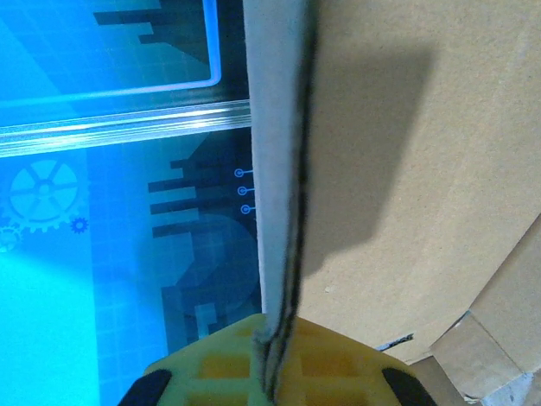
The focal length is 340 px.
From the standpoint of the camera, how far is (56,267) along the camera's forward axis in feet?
1.870

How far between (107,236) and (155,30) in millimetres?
347

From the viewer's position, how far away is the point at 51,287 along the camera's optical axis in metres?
0.560

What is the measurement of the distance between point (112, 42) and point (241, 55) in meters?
0.188

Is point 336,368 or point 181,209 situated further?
point 181,209

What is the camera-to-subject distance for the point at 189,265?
23.26 inches

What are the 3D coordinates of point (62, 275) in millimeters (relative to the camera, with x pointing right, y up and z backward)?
(-352, -122, -567)

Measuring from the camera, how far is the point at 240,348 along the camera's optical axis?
7.2 centimetres

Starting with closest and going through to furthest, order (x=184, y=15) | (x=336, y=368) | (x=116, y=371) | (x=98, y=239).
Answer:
(x=336, y=368)
(x=184, y=15)
(x=116, y=371)
(x=98, y=239)

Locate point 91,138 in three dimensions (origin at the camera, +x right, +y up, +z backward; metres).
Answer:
(-0.335, 0.120, -0.630)

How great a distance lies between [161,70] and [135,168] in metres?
0.190

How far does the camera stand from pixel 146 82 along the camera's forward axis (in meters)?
0.562

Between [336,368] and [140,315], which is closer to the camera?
[336,368]

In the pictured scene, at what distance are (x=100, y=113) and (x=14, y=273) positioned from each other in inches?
12.25

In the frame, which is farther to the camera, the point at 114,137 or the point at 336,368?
the point at 114,137

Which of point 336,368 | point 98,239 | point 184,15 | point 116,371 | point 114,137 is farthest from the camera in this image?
point 114,137

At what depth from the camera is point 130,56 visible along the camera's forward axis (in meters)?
0.504

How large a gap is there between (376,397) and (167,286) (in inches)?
22.38

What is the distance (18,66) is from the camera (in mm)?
484

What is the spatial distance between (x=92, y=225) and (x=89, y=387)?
0.263m

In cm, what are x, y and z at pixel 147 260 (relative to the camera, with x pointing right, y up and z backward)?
(-21.4, -10.0, -58.7)

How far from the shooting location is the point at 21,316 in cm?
54.3

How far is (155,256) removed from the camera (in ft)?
1.937
